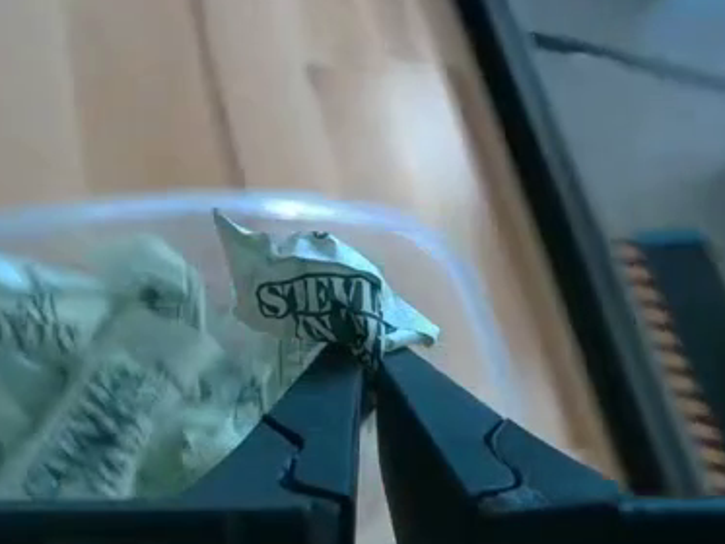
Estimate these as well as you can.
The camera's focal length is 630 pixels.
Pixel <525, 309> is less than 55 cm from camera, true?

yes

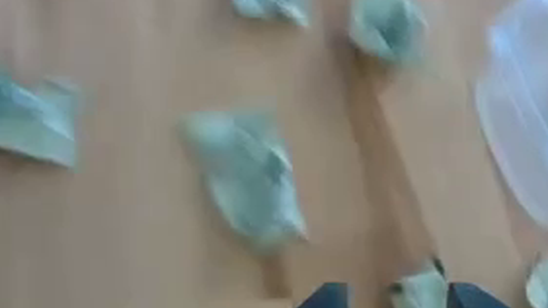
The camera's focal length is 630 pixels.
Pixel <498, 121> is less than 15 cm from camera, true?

no

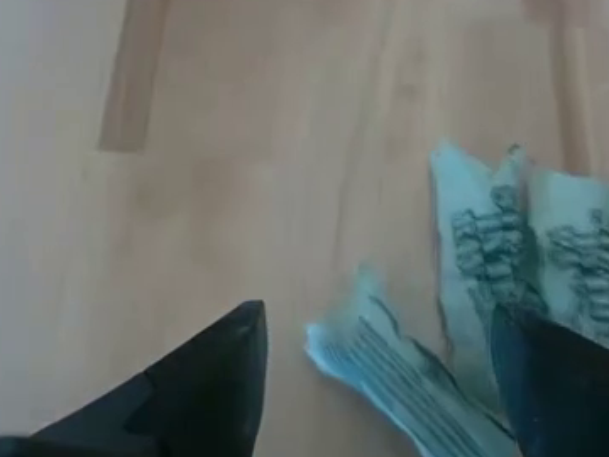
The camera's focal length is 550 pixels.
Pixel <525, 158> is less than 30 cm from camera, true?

yes

